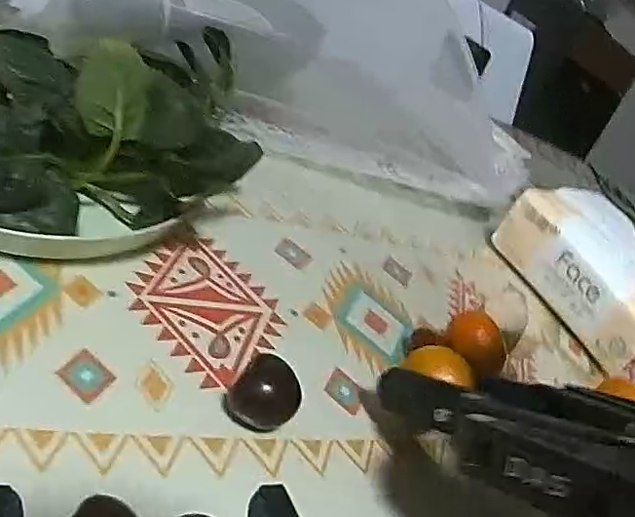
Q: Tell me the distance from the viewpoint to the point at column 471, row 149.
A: About 44.8 centimeters from the camera.
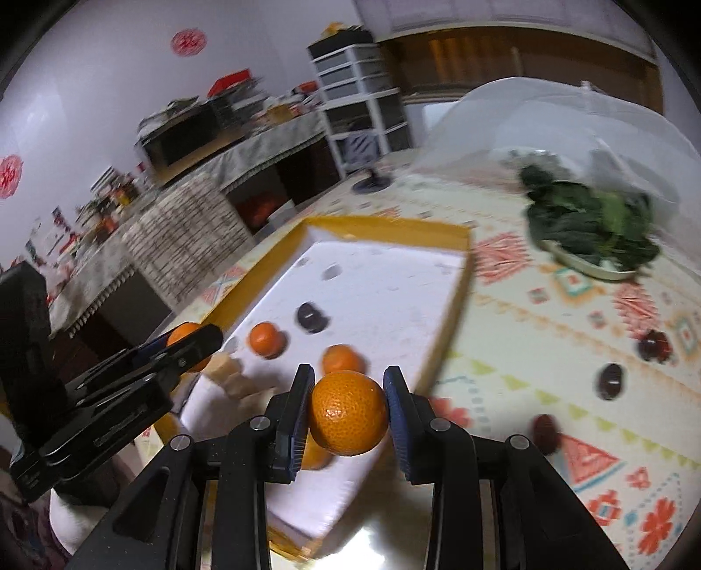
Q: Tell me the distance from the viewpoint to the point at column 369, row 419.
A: About 9.2 centimeters from the camera.
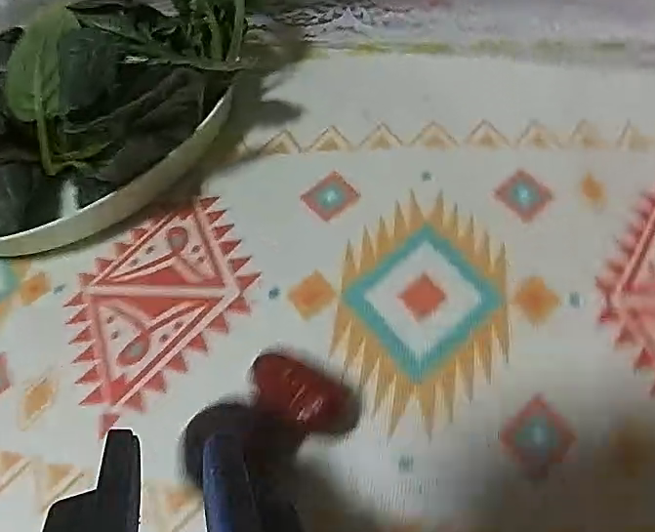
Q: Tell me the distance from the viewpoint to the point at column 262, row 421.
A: About 16.7 centimeters from the camera.
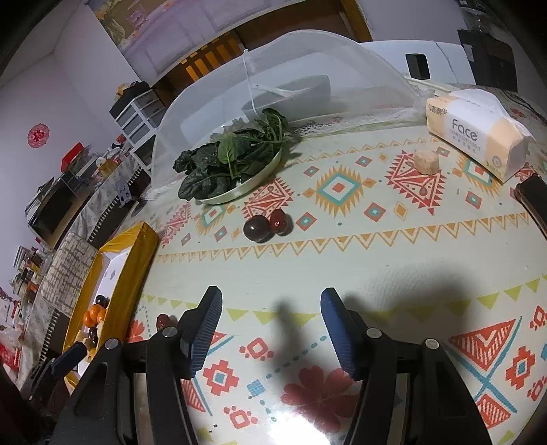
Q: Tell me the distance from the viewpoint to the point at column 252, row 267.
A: About 20.8 centimeters from the camera.
